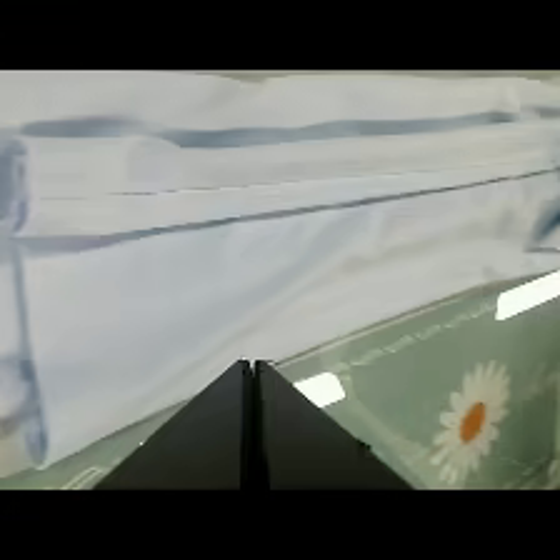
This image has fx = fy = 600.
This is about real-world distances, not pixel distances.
| the spot at 443,333 → the spot at 413,276 length | 3 inches |
| the spot at 181,163 → the spot at 486,313 length | 13 inches |
| the spot at 46,161 → the spot at 361,391 length | 11 inches |
| the spot at 393,186 or the spot at 486,313 in front | the spot at 393,186 |
